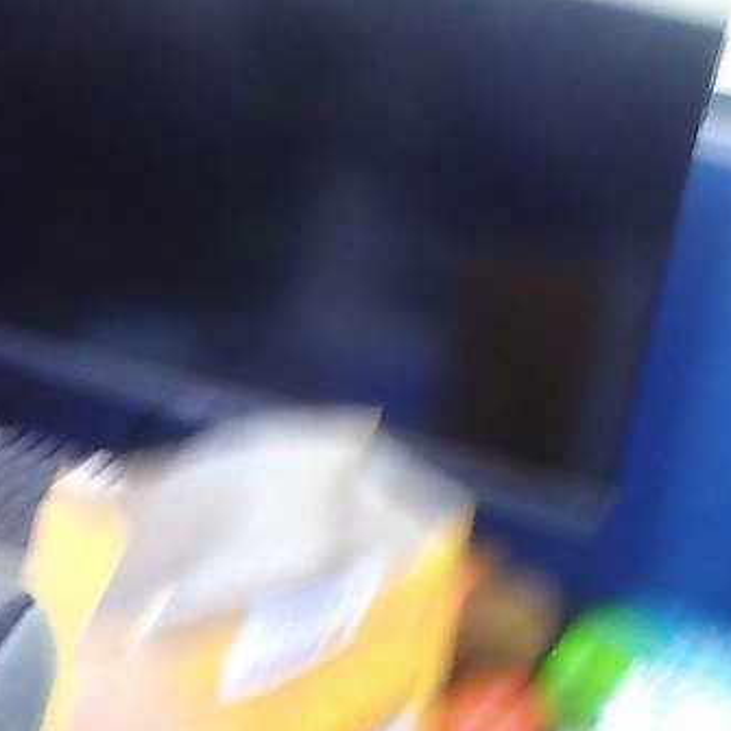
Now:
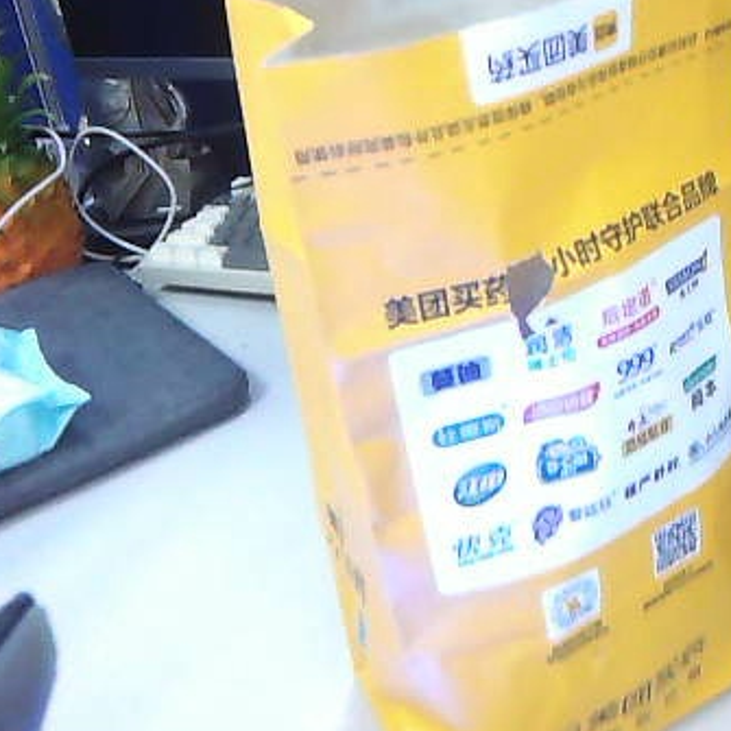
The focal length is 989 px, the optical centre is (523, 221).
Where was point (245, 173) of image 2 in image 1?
out of view
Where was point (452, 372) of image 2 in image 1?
out of view
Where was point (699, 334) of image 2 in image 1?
out of view
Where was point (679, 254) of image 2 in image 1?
out of view
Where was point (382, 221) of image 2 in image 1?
out of view
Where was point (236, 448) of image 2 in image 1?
out of view
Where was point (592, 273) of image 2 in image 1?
out of view
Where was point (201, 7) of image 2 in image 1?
out of view
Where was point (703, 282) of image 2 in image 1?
out of view
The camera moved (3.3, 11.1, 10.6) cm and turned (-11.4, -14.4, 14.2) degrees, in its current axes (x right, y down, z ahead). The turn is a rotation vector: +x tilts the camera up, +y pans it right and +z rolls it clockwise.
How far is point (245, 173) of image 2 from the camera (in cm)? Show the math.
Match in image 1: out of view, so can't triangulate
Depth ~ 88.2 cm
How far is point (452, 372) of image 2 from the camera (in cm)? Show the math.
Match in image 1: out of view, so can't triangulate
Depth ~ 26.1 cm
